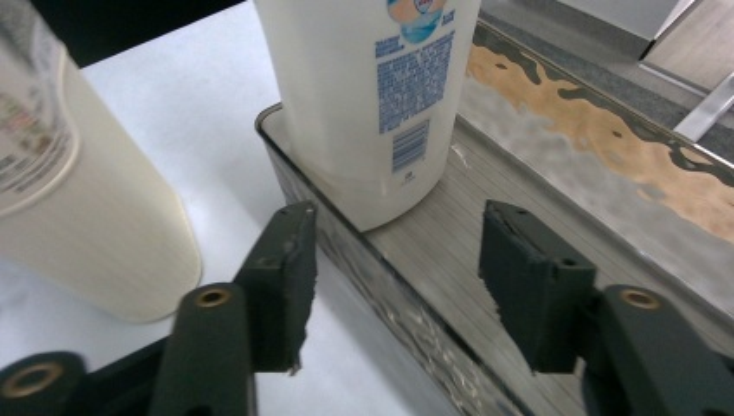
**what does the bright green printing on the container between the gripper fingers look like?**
it's blue, not bright green

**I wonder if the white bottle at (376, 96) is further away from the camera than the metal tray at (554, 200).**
No.

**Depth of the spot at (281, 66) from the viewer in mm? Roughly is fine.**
143

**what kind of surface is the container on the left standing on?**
a plain white surface

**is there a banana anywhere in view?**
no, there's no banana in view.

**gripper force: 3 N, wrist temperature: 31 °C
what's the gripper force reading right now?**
3 N

